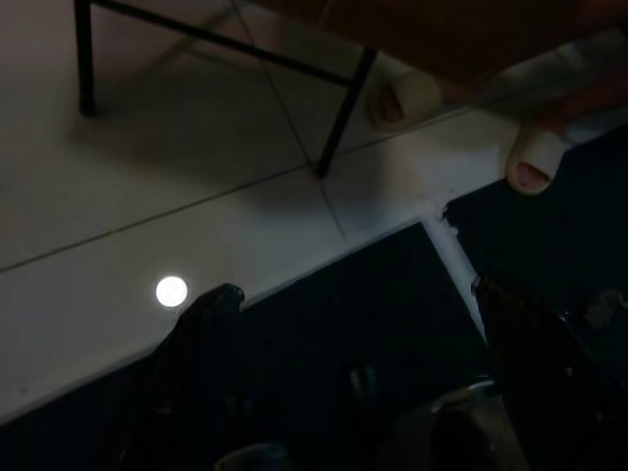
(1) Checking: how far is the point at (554, 172) from my camera right now?
Solution: about 37.0 inches
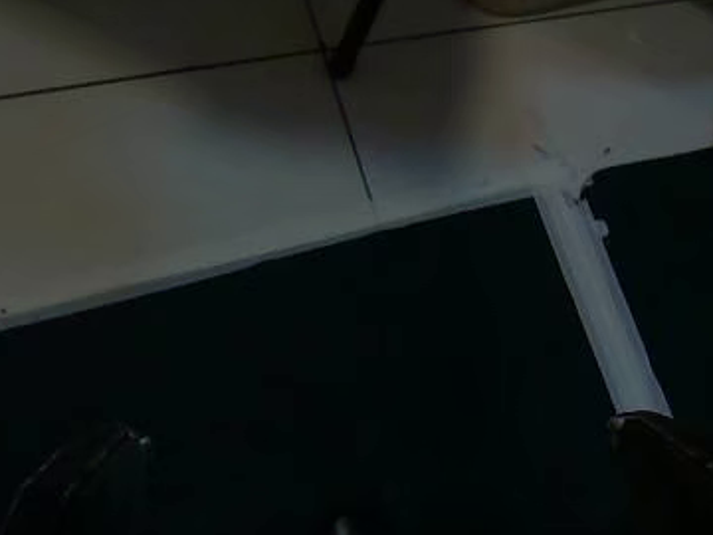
(2) Checking: how far is the point at (509, 34) from my camera right now?
Solution: about 36.6 inches
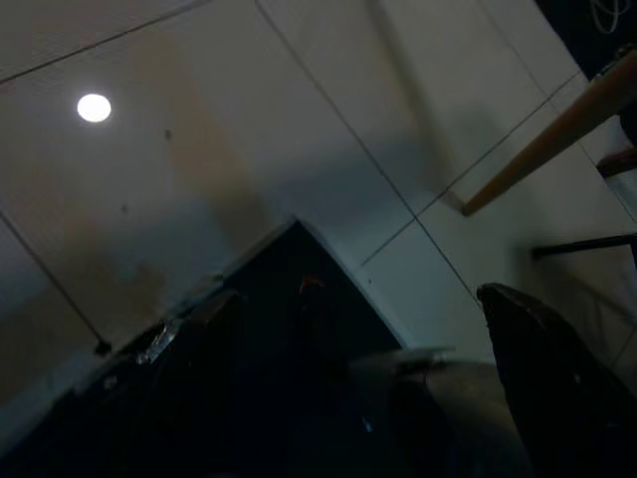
(3) Checking: how far is the point at (60, 63) from my camera right now?
Solution: about 24.7 inches
